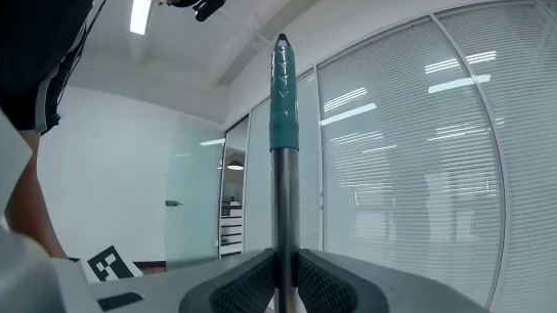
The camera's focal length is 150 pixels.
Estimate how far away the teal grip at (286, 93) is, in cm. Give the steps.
True size ≈ 2.0 cm
Edge pixels: (270, 93), (296, 93)
Size in pixels = 296 - 270 = 26 px
Depth = focal length * true size / size in pixels = 150 * 2.0 / 26 = 11.5 cm
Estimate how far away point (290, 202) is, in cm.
9.9
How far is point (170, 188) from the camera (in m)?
1.820
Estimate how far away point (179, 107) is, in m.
2.151
